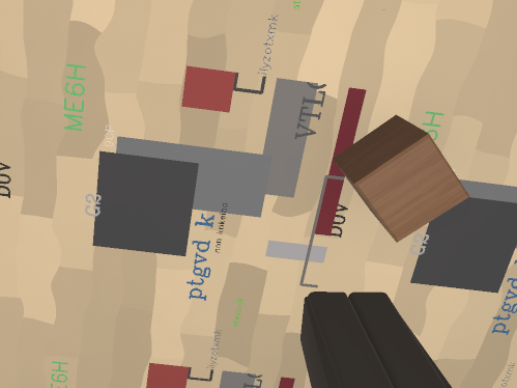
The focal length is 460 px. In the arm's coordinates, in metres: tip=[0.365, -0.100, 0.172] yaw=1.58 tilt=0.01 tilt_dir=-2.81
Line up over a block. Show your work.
Block: at (401, 176)
Where the gripper would land: (254, 125)
Gap right in the image ≈ 0.062 m
Gap up in the image ≈ -0.013 m
Image right, in the arm's axes = (cos(yaw), sin(yaw)) = (cos(1.58), sin(1.58)) = (-0.009, 1.000)
Image up, in the arm's axes = (-sin(yaw), cos(yaw)) = (-1.000, -0.009)
Move = gap right * image right + gap up * image up = 0.062 * (-0.009, 1.000) + (-0.013) * (-1.000, -0.009) = (0.012, 0.062) m
New position = tip + move = (0.365, -0.100) + (0.012, 0.062) = (0.377, -0.038) m
Distance to move = sqrt(0.012^2 + 0.062^2) = 0.063 m
Already lined up (within 0.02 m)? 0.063 >= 0.02, so no
